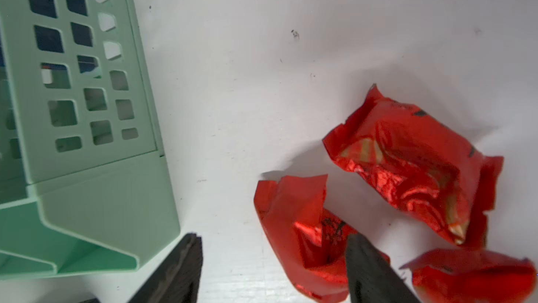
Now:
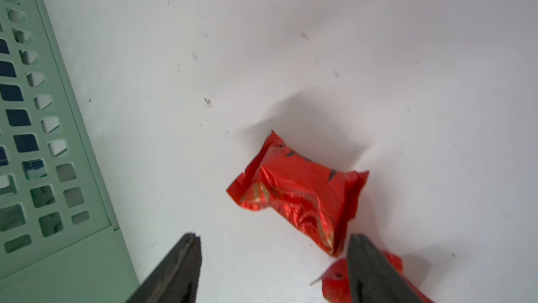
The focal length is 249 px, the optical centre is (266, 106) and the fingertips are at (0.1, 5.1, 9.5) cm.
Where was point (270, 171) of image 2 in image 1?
[389, 129]
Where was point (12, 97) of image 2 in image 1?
out of view
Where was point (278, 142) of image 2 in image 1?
[387, 99]
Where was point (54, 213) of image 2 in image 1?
[105, 122]
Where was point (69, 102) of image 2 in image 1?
[127, 4]
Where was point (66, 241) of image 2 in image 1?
[115, 155]
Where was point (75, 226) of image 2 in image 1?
[124, 141]
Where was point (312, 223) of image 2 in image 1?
[429, 202]
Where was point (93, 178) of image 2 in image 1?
[144, 94]
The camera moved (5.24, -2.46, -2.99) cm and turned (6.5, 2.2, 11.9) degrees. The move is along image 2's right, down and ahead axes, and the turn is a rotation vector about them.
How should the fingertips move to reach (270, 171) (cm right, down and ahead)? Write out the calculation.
Same point in image 1: (389, 129)
Lens distortion: small
Without the rotation = (389, 129) rotated by (-6.5, -2.2, -11.9) degrees = (384, 132)
Parallax in x = 384 - 270 = 114 px
Pixels from centre = 384 - 266 = 118 px
Depth = (focal length · move right - pixels from centre · move ahead) / parallax = (249 · 5.24 - 118 · (-2.99)) / 114 = (1304.76 - (-352.82)) / 114 = 1657.58 / 114 = 14.5 cm
Right of the camera ≈ 0.2 cm
Down from the camera ≈ 3.5 cm
From the fingertips = (right, down, depth) - fingertips = (0.2, 3.5, 14.5) - (0.1, 5.1, 9.5) = (0.1, -1.6, 5.0) cm
Is that point where the fingertips would close? no
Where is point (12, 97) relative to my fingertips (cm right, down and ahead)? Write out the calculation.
Same point in image 1: out of view, so can't triangulate
Depth ≈ 19.3 cm
Right of the camera = (x - centre x) · depth / focal length = (12 - 266) · 19.3 / 249 = -19.7 cm
Down from the camera = (y - centre y) · depth / focal length = (97 - 106) · 19.3 / 249 = -0.7 cm
From the fingertips = (right, down, depth) - fingertips = (-19.7, -0.7, 19.3) - (0.1, 5.1, 9.5) = (-19.8, -5.8, 9.8) cm
Is that point where the fingertips would close? no
